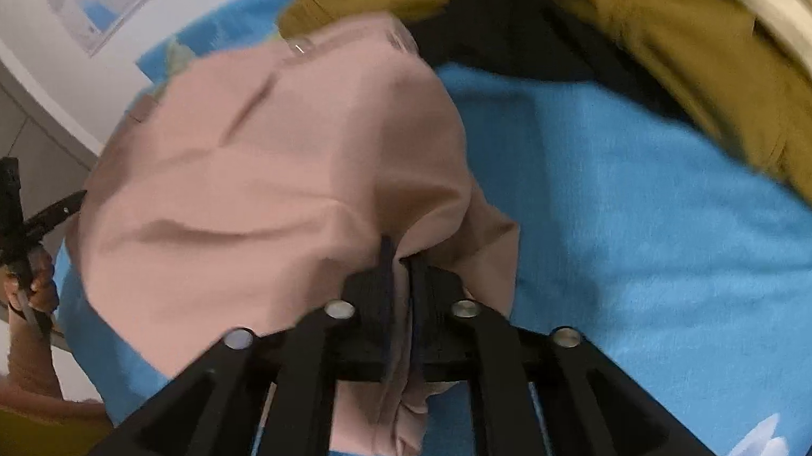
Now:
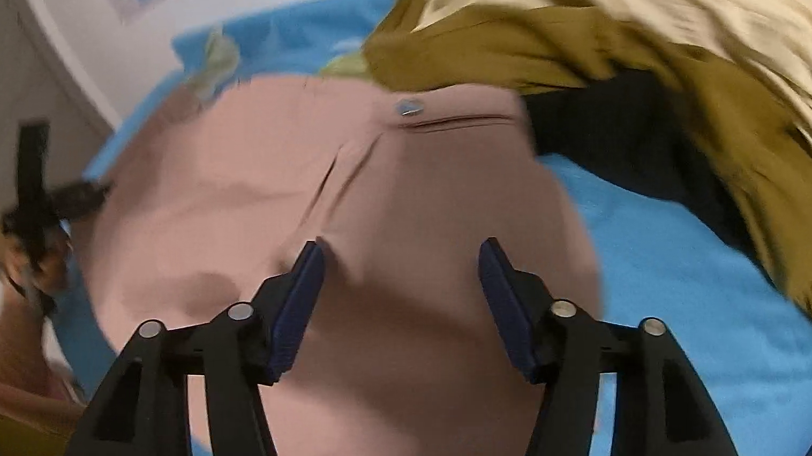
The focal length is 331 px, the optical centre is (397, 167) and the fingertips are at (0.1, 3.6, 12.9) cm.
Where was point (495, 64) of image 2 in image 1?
out of view
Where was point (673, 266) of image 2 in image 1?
[599, 150]
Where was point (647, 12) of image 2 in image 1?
out of view
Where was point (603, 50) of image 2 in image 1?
out of view
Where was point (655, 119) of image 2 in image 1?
[520, 0]
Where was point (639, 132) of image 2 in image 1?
[513, 18]
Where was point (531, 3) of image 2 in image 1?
out of view
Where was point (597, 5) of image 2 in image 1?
out of view
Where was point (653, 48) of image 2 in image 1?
out of view
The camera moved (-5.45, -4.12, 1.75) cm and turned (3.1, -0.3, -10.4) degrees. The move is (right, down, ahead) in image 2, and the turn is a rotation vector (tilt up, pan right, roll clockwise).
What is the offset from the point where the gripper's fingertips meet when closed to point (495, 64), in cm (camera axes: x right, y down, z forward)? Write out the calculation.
Match in image 1: out of view, so can't triangulate
Depth by eye ≈ 19.1 cm
Right of the camera ≈ 6.0 cm
Down from the camera ≈ -6.4 cm
Offset = (right, down, depth) - fingertips = (6.0, -6.4, 19.1) - (0.1, 3.6, 12.9) = (5.9, -10.0, 6.2) cm
Is that point where the fingertips would close? no
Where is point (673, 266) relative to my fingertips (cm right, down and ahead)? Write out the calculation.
Match in image 1: (599, 150)
Lens distortion: too large to triangulate
Depth by eye ≈ 12.8 cm
Right of the camera ≈ 15.2 cm
Down from the camera ≈ 5.5 cm
Offset = (right, down, depth) - fingertips = (15.2, 5.5, 12.8) - (0.1, 3.6, 12.9) = (15.1, 1.9, -0.1) cm
Is that point where the fingertips would close? no
